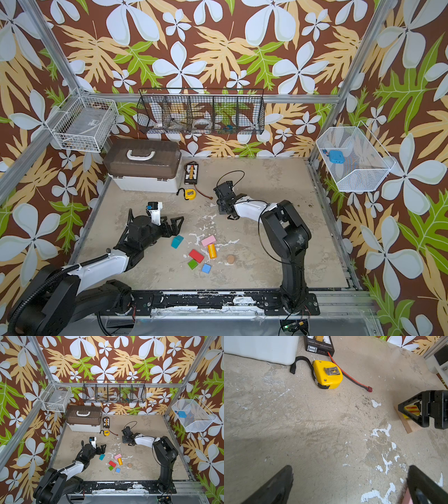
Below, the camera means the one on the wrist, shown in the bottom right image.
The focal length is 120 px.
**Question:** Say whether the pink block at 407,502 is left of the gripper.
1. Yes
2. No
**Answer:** 2

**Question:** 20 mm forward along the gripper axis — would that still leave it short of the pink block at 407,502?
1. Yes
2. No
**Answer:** 1

